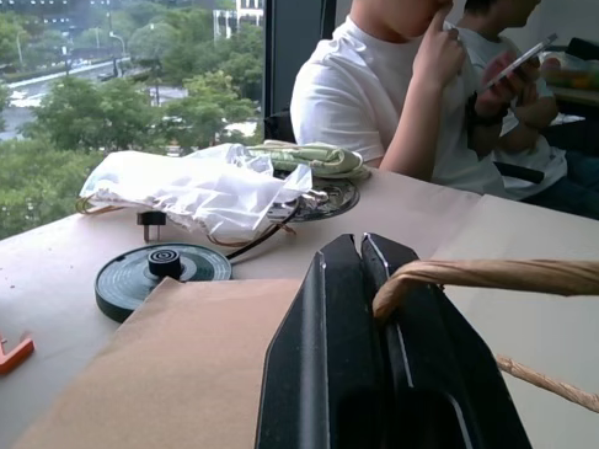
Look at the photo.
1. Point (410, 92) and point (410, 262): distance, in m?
Approximately 0.797 m.
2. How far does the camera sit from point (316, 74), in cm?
Approximately 85.2 cm.
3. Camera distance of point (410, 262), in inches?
Approximately 3.0 in.
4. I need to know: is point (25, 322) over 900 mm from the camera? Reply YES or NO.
NO.
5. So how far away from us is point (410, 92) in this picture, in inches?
Approximately 32.2 in.
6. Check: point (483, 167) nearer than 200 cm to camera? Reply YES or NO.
YES.
